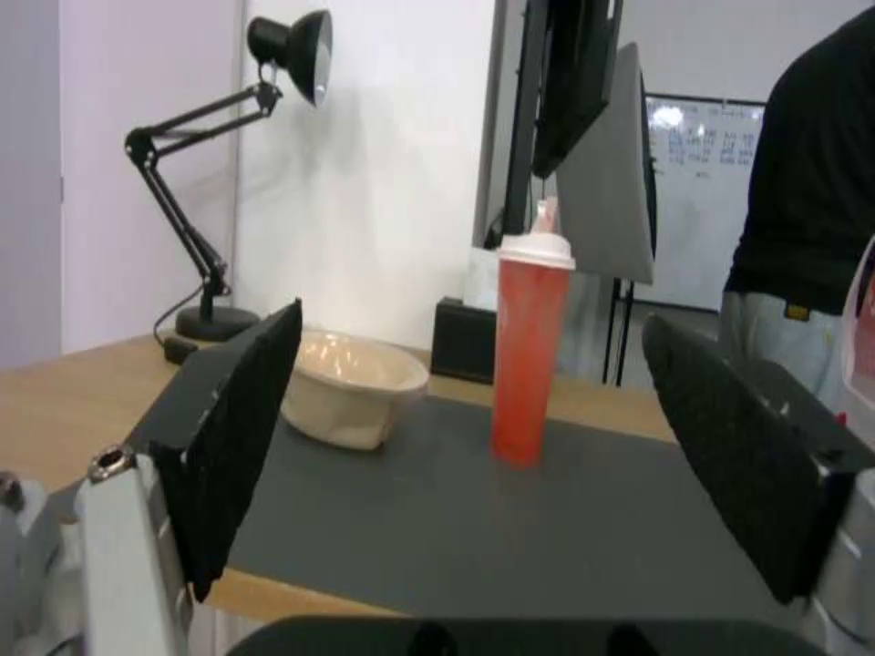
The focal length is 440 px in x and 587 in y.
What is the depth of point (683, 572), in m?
0.352
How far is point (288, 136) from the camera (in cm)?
95.2
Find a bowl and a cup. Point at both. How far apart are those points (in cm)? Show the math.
Bowl: at (351, 386), depth ~ 42.4 cm
Cup: at (530, 356), depth ~ 47.1 cm
Offset across the image ~ 18.3 cm
Depth offset = 47.1 - 42.4 = 4.7 cm
Distance = sqrt(offset across the image**2 + depth offset**2) = sqrt(18.3**2 + 4.7**2) = 18.9 cm
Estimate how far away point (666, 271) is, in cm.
262.4
